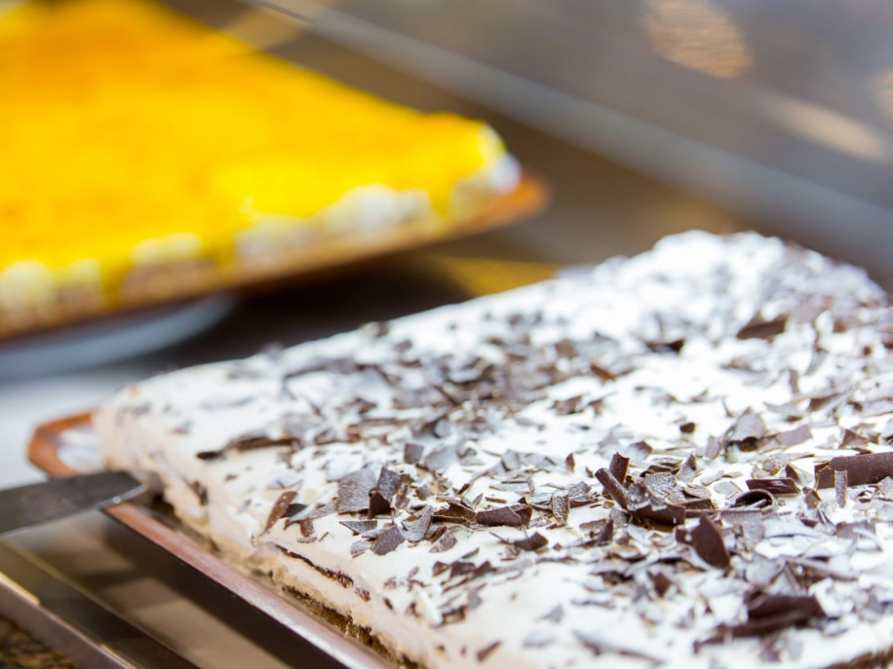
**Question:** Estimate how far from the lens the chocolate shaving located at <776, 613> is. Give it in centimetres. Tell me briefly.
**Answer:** The camera is separated from the chocolate shaving located at <776, 613> by 58.0 cm.

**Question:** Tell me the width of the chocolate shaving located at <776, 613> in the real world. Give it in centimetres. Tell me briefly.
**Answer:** Edge to edge, the chocolate shaving located at <776, 613> spans 0.9 cm.

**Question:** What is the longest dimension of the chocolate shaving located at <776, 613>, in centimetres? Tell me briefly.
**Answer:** Along its longest axis, the chocolate shaving located at <776, 613> measures 2.3 cm.

